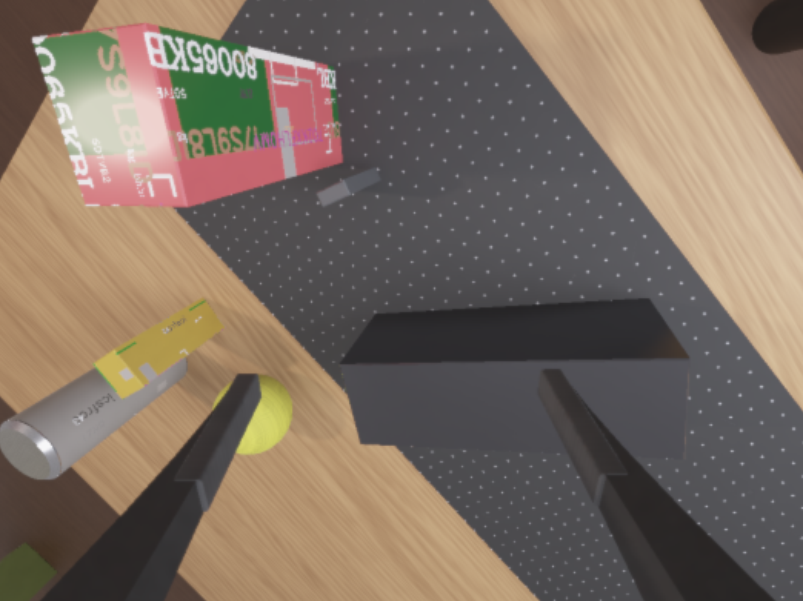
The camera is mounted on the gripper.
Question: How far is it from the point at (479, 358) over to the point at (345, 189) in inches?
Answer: 5 inches

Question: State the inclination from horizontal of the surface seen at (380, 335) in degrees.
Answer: 90 deg

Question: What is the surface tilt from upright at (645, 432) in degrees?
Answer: 90 deg

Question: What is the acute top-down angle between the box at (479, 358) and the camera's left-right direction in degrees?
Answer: 11 deg

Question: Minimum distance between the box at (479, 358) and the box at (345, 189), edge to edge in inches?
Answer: 4 inches

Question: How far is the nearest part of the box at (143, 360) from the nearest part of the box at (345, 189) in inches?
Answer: 7 inches

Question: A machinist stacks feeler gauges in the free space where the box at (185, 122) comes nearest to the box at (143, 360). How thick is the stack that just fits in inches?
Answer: 6 inches

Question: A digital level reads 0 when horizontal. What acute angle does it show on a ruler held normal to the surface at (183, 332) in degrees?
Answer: 0 deg

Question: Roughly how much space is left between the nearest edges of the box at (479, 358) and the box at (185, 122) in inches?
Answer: 5 inches

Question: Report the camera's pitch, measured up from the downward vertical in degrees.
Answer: 29 deg

